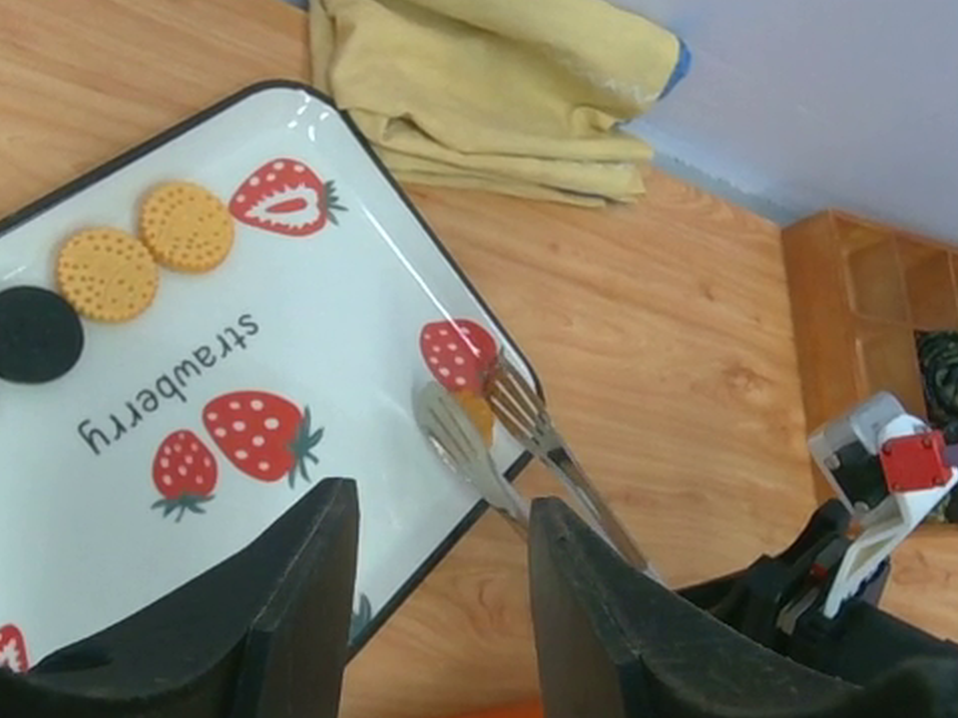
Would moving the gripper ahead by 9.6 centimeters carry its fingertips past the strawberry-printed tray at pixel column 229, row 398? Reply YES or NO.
NO
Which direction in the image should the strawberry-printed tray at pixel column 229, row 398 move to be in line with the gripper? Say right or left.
right
